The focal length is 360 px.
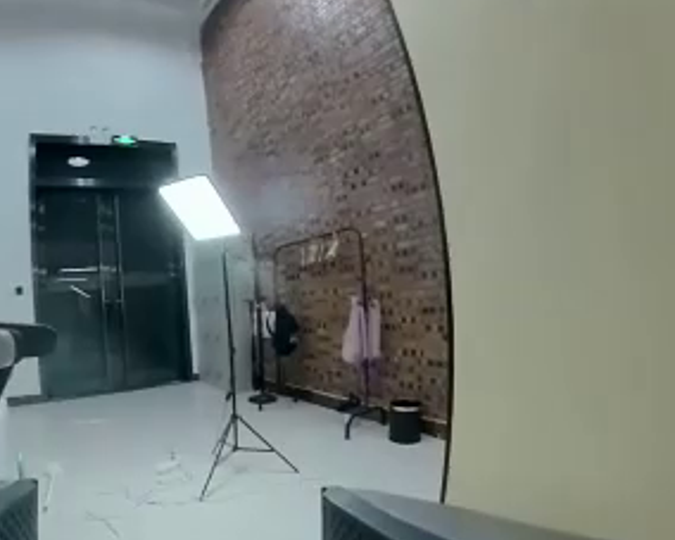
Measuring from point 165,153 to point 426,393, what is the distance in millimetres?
4001

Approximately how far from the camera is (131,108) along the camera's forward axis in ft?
12.762

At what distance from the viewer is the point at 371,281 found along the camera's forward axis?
2869mm

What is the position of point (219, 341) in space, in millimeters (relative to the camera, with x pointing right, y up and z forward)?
(-1268, -792, 3796)

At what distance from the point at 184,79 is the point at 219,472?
4922mm

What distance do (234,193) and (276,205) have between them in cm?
87.8

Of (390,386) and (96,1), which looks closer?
(390,386)

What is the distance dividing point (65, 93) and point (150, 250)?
2.262m

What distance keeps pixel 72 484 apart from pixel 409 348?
2350mm

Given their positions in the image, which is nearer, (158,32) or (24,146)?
(24,146)

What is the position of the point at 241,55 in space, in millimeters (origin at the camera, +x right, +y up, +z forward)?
(-965, 2611, 4007)

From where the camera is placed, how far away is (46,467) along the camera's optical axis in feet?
4.813

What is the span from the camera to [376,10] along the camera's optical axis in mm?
2696

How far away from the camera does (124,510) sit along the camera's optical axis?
4.072ft

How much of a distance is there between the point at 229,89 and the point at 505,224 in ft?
14.481

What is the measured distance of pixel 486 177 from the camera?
772 millimetres

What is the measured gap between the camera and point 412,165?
2609 mm

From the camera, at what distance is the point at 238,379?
11.878 feet

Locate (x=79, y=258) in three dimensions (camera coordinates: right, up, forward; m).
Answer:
(-2.810, 0.206, 3.294)

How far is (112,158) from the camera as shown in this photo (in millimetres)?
3680

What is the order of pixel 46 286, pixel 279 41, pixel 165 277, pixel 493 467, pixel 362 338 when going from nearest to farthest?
pixel 493 467 → pixel 362 338 → pixel 46 286 → pixel 279 41 → pixel 165 277

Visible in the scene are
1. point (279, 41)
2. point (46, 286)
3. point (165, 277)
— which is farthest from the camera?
point (165, 277)

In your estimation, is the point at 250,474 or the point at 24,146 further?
the point at 24,146
